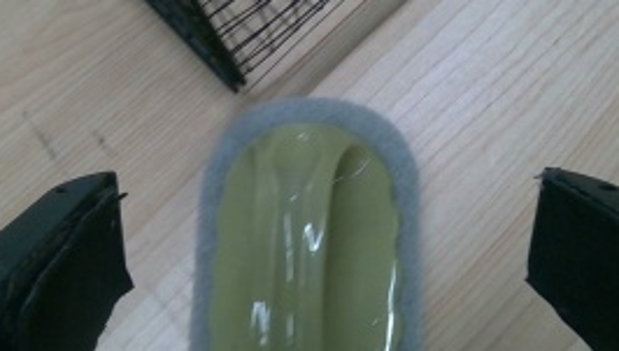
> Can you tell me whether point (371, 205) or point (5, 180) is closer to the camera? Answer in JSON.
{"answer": "point (371, 205)"}
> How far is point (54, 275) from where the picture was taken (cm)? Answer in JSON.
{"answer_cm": 7.0}
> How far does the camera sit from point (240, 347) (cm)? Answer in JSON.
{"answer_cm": 15.5}
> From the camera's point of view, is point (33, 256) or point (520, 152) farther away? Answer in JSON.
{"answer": "point (520, 152)"}
